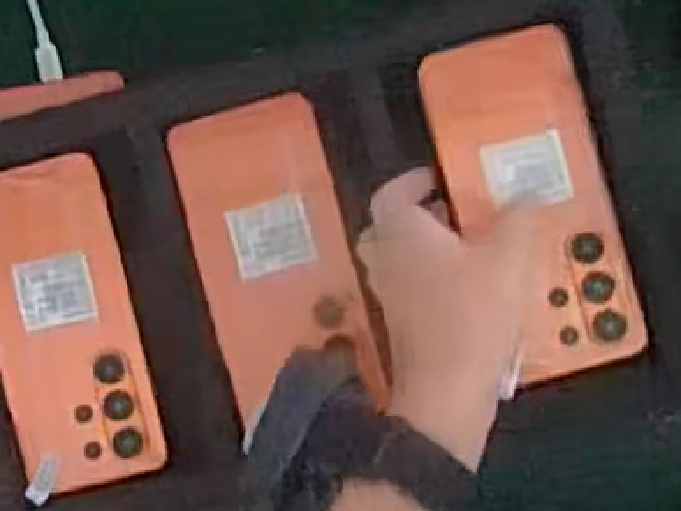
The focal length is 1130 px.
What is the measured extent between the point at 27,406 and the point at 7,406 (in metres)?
0.010

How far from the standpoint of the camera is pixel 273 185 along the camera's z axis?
57.3 centimetres

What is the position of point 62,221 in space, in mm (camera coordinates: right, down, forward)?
(-144, -18, 576)

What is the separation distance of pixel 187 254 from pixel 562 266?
18.9cm

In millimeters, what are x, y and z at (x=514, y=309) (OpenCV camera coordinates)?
(75, 23, 493)

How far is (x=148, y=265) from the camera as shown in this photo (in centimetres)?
57.7

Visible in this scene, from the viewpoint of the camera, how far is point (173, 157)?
575mm

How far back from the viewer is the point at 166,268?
57.6cm

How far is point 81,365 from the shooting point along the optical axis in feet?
1.886

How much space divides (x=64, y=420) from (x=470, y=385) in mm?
225

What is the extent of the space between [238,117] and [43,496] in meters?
0.220

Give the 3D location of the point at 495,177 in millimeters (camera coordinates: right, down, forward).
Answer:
(77, -39, 567)

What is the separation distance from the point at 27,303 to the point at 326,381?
203 mm

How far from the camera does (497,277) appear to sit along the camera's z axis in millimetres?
493

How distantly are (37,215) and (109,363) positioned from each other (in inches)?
3.36

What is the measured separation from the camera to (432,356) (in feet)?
1.549

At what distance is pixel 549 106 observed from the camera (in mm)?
570

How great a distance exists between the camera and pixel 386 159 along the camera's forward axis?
0.565m
